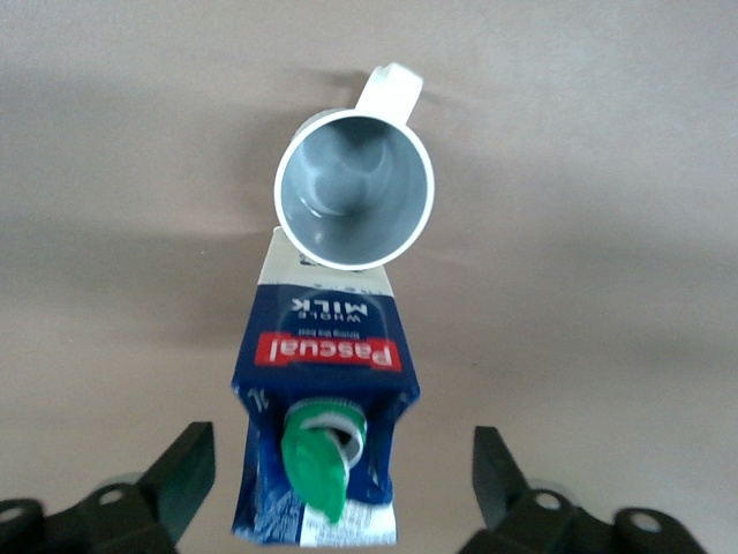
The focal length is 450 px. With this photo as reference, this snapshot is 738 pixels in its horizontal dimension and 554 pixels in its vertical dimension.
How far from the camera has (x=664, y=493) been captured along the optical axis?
20.09 inches

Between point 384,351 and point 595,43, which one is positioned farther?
point 595,43

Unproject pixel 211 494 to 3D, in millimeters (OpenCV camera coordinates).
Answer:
(-152, 200, 419)

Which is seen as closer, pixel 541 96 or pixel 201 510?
pixel 541 96

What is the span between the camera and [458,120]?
1.034 ft

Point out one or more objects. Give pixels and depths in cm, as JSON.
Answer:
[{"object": "milk", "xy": [322, 405], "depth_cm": 15.4}, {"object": "cream-white cup", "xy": [354, 187], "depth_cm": 31.8}]

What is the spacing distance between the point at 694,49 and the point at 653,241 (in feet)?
0.477

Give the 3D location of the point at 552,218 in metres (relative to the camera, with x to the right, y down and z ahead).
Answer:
(0.144, -0.050, 0.355)

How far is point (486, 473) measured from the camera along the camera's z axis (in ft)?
0.433

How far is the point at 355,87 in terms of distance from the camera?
0.977 ft

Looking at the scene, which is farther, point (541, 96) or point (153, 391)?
point (153, 391)

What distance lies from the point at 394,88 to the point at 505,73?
0.417 ft

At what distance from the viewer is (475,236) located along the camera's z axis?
13.85 inches

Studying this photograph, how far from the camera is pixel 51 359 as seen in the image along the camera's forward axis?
13.61 inches

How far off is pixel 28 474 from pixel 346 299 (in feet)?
1.209

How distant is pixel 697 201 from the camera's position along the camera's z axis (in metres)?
0.367

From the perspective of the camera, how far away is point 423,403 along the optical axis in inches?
16.18

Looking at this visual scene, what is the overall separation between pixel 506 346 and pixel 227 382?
0.244 metres
